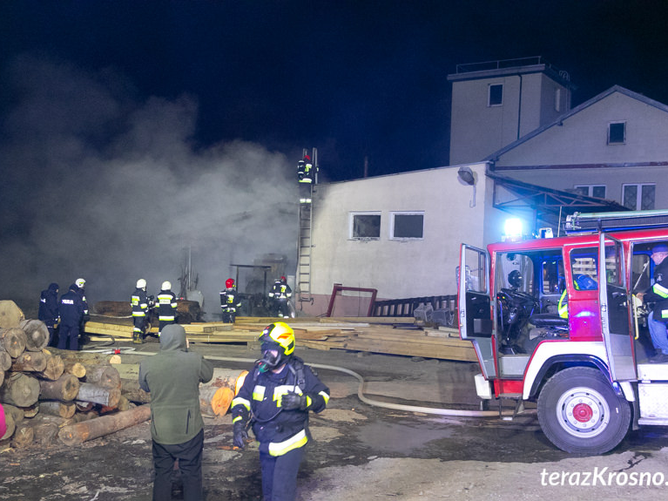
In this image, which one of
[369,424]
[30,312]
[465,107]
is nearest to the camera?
[369,424]

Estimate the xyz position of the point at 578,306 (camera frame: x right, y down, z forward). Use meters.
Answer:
(2.63, 0.60, 6.73)

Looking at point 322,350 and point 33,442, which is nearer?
point 33,442

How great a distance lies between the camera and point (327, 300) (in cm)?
2012

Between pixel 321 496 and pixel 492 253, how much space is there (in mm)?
3471

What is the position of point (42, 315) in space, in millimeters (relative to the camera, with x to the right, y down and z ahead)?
(-6411, 1436, 13517)

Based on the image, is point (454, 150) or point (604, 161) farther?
point (454, 150)

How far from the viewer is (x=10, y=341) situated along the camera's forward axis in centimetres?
691

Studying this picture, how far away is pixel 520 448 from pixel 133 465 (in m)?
4.05

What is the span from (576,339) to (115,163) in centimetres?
1751

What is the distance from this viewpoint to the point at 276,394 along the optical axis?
4.22 meters

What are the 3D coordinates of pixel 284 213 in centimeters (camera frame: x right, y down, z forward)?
(-176, -129, 2194)

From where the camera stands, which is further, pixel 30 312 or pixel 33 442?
pixel 30 312

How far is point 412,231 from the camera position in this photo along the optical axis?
18.8 m

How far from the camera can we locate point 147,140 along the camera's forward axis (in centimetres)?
2059

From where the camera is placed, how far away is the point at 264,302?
20976 millimetres

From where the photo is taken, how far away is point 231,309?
16375mm

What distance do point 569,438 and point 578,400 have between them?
1.34ft

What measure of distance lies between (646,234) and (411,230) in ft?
40.0

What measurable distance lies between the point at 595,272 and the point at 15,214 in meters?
22.1

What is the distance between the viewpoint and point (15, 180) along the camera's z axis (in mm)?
22477

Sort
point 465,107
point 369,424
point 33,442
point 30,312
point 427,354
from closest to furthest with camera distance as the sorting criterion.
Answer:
point 33,442 → point 369,424 → point 427,354 → point 30,312 → point 465,107

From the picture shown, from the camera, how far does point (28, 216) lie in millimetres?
23183
